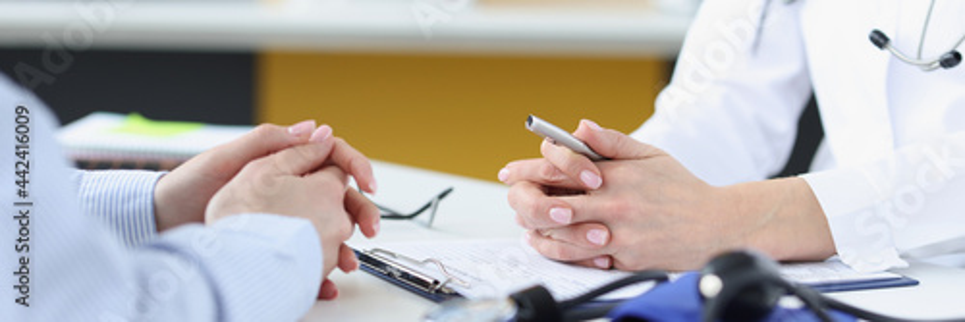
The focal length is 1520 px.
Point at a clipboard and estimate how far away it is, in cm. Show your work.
Pixel: (554, 274)
Edges: (361, 267), (917, 282)
Span in the image = √((917 − 361)² + (282 − 267)²) = 556 px
Actual span ≈ 31.0 cm
Distance from the camera = focal length × actual span ÷ span in the image = 1520 × 31.0 ÷ 556 = 84.7 cm
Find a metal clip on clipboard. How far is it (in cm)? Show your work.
Pixel: (410, 274)
Edges: (356, 253), (469, 286)
Span in the image = √((469 − 356)² + (286 − 253)²) = 118 px
Actual span ≈ 6.6 cm
Distance from the camera = focal length × actual span ÷ span in the image = 1520 × 6.6 ÷ 118 = 85.0 cm
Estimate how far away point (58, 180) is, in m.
0.696
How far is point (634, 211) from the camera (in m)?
0.896
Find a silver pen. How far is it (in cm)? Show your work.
Pixel: (560, 137)
Edges: (527, 120), (608, 159)
Span in the image = √((608 − 527)² + (159 − 120)²) = 90 px
Actual span ≈ 5.1 cm
Distance from the camera = focal length × actual span ÷ span in the image = 1520 × 5.1 ÷ 90 = 86.1 cm
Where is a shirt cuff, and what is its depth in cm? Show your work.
Pixel: (855, 218)
Edges: (828, 172), (884, 268)
Span in the image = √((884 − 828)² + (268 − 172)²) = 111 px
Actual span ≈ 6.7 cm
Distance from the camera = focal length × actual span ÷ span in the image = 1520 × 6.7 ÷ 111 = 91.7 cm
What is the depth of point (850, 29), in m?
1.136
